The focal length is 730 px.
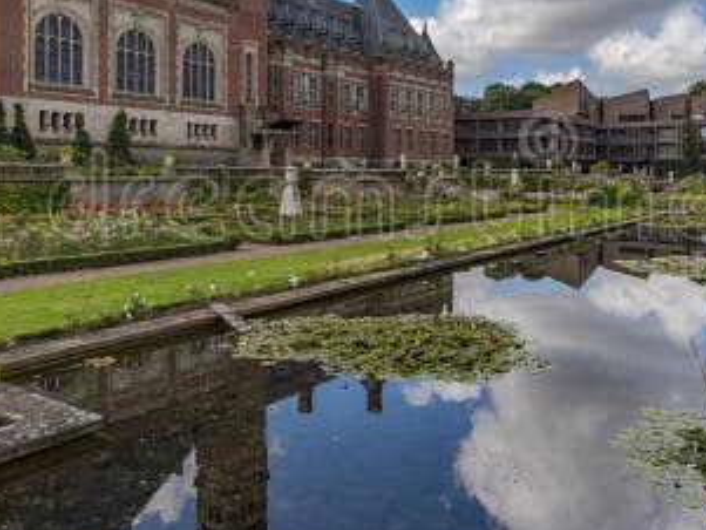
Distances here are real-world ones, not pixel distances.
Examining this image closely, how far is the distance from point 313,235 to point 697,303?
10457 mm

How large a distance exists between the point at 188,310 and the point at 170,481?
4.68 meters

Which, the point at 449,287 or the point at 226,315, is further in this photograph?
the point at 449,287

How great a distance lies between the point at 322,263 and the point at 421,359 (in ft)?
19.8

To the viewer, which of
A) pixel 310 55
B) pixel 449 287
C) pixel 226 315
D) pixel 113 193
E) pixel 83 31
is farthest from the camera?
pixel 310 55

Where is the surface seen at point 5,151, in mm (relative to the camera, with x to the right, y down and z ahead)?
(-12835, -4464, 27767)

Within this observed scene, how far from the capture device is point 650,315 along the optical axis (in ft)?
36.4

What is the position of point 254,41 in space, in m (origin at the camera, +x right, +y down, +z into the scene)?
(-5.43, -12.75, 39.92)

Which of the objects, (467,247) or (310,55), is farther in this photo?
(310,55)

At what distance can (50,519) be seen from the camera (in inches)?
212

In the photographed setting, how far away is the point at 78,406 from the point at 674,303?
30.1ft

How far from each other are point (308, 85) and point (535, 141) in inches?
1303

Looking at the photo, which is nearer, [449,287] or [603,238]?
[449,287]

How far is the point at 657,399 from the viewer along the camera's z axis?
24.3 feet

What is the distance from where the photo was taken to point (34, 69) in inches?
1205

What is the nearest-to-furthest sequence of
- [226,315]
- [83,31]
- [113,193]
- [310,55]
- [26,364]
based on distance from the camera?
[26,364]
[226,315]
[113,193]
[83,31]
[310,55]

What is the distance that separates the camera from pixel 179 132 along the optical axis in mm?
36677

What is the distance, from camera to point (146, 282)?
1251 centimetres

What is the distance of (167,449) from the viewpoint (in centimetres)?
641

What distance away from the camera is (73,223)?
1752 centimetres

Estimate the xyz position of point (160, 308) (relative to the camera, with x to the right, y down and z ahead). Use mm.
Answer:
(-2577, 498, 10277)

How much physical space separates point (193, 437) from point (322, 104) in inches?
1860

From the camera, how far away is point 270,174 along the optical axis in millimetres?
31042
